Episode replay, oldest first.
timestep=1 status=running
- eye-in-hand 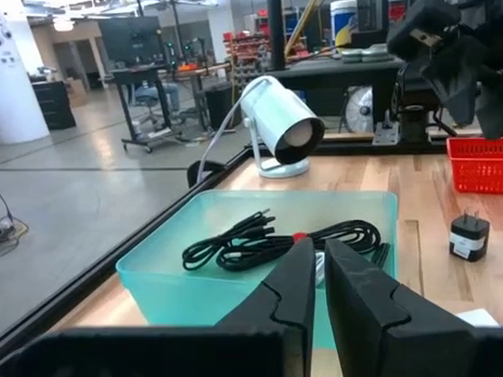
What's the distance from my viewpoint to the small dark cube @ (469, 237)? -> 37.8 cm
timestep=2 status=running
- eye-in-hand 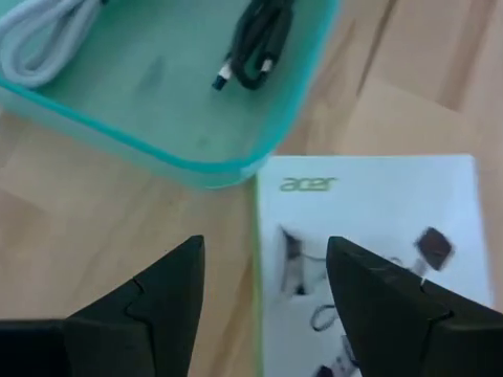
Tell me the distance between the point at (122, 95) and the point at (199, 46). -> 4.6 cm
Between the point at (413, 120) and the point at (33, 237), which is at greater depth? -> The point at (413, 120)
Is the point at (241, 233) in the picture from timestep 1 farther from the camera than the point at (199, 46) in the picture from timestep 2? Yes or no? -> Yes
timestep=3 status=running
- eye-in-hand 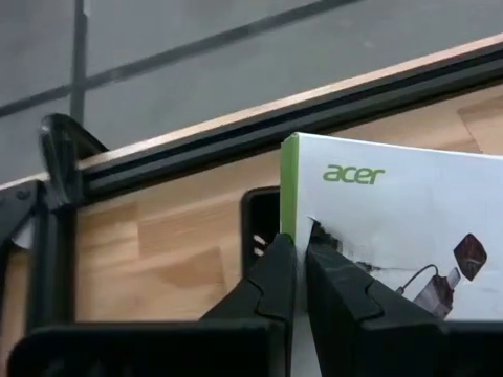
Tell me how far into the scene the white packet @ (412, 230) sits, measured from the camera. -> 10.7 cm
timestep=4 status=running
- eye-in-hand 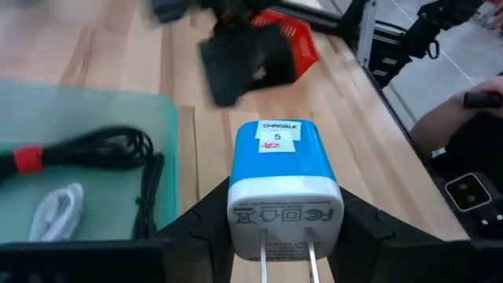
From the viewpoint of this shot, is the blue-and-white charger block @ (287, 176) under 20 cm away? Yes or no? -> Yes
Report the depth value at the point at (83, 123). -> 32.2 cm
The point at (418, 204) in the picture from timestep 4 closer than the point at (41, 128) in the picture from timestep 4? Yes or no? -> No
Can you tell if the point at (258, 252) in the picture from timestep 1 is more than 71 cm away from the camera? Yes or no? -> No
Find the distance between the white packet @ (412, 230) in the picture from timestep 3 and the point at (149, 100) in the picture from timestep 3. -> 167.7 cm
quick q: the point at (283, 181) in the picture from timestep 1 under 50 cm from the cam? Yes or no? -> No
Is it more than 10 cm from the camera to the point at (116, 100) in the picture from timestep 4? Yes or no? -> Yes
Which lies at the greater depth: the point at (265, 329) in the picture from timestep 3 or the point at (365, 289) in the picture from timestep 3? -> The point at (365, 289) in the picture from timestep 3
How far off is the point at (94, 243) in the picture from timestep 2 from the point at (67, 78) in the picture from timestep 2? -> 8.1 cm
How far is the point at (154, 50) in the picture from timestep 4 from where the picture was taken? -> 47.0 cm
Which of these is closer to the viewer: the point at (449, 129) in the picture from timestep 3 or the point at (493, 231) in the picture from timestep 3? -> The point at (493, 231) in the picture from timestep 3
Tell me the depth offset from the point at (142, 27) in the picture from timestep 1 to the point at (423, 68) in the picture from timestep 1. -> -301.6 cm
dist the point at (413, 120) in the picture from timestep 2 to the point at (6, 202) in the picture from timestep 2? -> 19.6 cm
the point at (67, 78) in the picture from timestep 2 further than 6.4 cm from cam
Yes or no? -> Yes
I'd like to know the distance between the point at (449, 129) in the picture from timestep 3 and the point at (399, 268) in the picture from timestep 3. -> 21.8 cm
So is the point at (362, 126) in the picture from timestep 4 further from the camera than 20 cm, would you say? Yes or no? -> Yes
